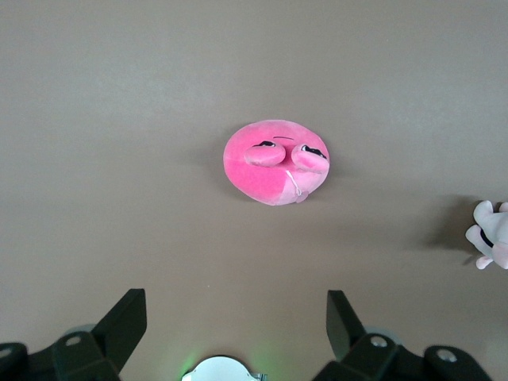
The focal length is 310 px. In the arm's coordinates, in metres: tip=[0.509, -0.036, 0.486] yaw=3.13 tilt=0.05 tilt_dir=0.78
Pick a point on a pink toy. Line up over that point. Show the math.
Pink toy: pixel (275, 159)
Spot straight below the gripper: (258, 202)
Offset right in the picture ≈ 0.030 m
Offset up in the picture ≈ 0.076 m
Picture right, in the arm's axes = (cos(yaw), sin(yaw)) = (cos(3.13), sin(3.13)) = (-1.000, 0.012)
Picture up, in the arm's axes = (-sin(yaw), cos(yaw)) = (-0.012, -1.000)
Move = offset right * picture right + offset up * picture up = 0.030 * (-1.000, 0.012) + 0.076 * (-0.012, -1.000) = (-0.031, -0.076) m
New position = tip + move = (0.509, -0.036) + (-0.031, -0.076) = (0.478, -0.112) m
Distance to move = sqrt((-0.031)^2 + (-0.076)^2) = 0.082 m
Already lined up (within 0.02 m)? 0.082 >= 0.02, so no
